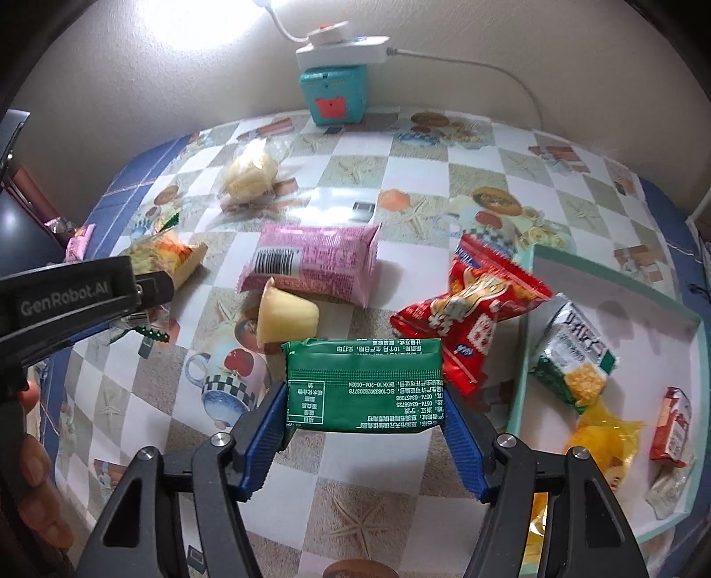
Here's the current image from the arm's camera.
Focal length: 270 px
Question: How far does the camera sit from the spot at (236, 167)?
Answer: 23.2 centimetres.

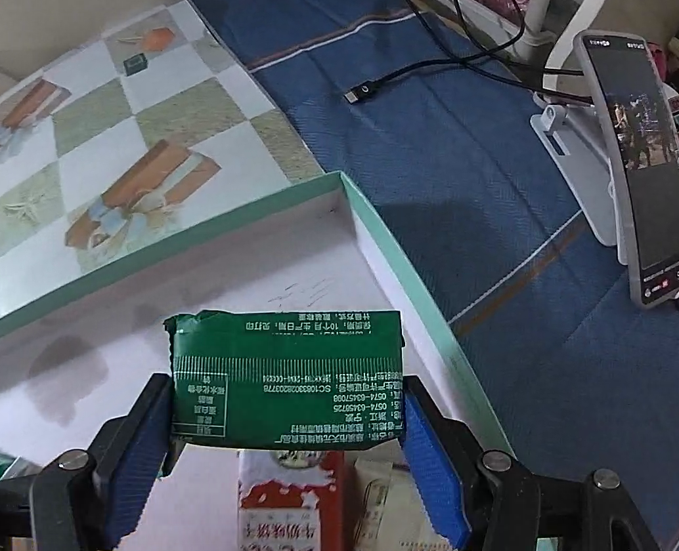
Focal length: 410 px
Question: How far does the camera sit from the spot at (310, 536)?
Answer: 12.8 centimetres.

